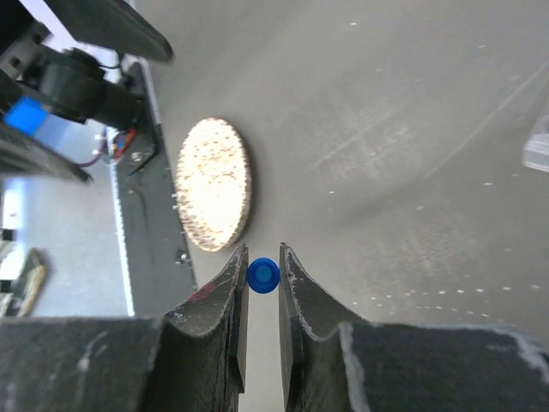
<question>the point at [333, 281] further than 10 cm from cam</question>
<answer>yep</answer>
